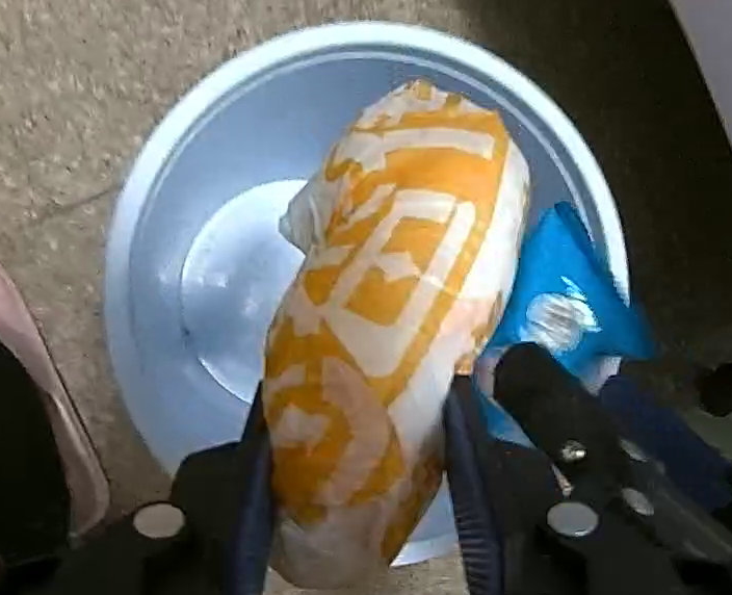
What is the depth value of the surface at <611, 1> in cm?
61.2

Depth check: is the surface at <153, 541> in front of the surface at <452, 143> from the camera's point of view? Write 1 for yes and 0 for no.
1

distance from camera to the surface at <664, 106> in cm?
62.9

For this image, determine the depth of the surface at <86, 494>. Report lengths in cm.
44.7

